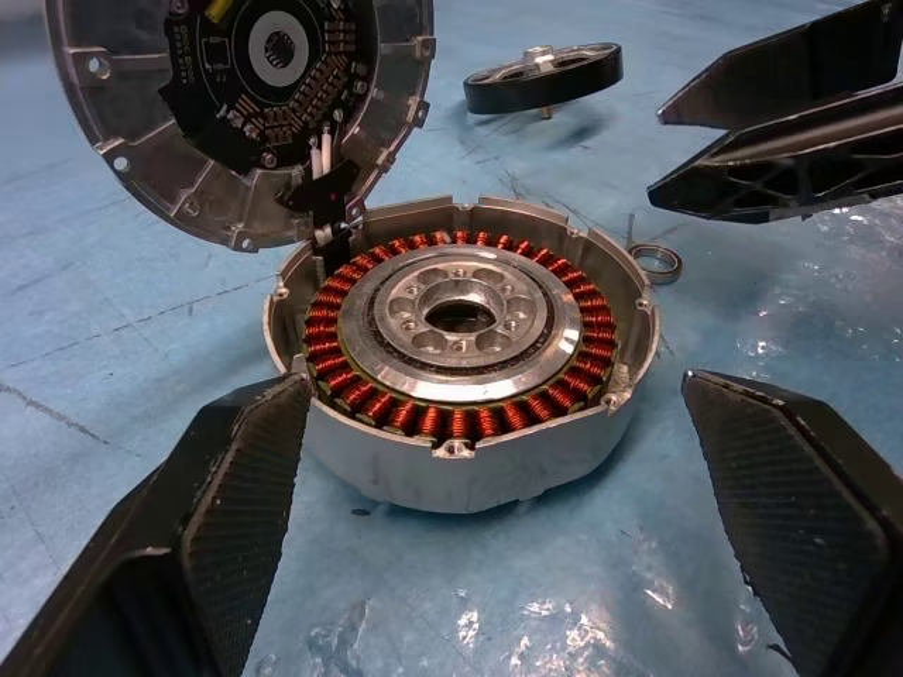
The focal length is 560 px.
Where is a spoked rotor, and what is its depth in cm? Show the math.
Pixel: (543, 78)
Edge pixels: (463, 85), (621, 78)
Size in the image = sqrt((621 - 463)^2 + (85 - 78)^2) = 158 px
Real size: about 8.0 cm
Depth = focal length * real size / size in the image = 560 * 8.0 / 158 = 28.4 cm
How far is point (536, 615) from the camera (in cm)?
11.3
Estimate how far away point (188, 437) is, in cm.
7.3
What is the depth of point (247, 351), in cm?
16.8
